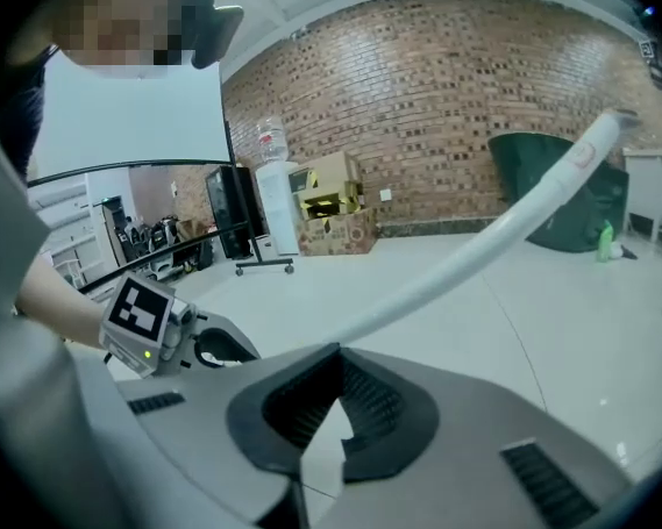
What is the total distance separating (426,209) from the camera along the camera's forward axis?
51.20 inches

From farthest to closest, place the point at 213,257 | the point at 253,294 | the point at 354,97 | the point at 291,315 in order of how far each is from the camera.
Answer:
1. the point at 213,257
2. the point at 354,97
3. the point at 253,294
4. the point at 291,315

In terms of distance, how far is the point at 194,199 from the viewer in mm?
2591

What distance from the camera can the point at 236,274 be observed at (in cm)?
134.5

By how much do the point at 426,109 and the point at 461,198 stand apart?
76.8cm

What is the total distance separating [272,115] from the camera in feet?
4.832

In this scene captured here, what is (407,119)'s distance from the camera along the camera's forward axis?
3.469ft

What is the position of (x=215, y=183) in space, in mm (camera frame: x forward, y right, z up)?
(1634, -1281, 878)

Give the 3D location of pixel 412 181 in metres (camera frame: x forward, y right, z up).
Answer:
(1.260, 0.666, 0.675)

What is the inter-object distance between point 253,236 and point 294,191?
51.3 cm

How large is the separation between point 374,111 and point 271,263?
4.858 ft

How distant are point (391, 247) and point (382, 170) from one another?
2.181ft

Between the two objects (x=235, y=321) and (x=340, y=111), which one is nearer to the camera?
(x=235, y=321)

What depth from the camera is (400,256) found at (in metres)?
1.074

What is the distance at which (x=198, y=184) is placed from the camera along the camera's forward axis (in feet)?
7.912

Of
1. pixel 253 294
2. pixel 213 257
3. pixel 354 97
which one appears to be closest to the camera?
pixel 253 294

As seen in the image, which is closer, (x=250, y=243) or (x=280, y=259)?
(x=280, y=259)

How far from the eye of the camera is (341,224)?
1231mm

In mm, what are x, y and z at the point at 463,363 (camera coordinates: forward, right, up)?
(349, 333, -258)

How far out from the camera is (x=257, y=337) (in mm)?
619

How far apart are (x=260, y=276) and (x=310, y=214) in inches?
23.50

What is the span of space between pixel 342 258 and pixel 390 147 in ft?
3.291

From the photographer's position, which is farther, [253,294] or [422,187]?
[422,187]
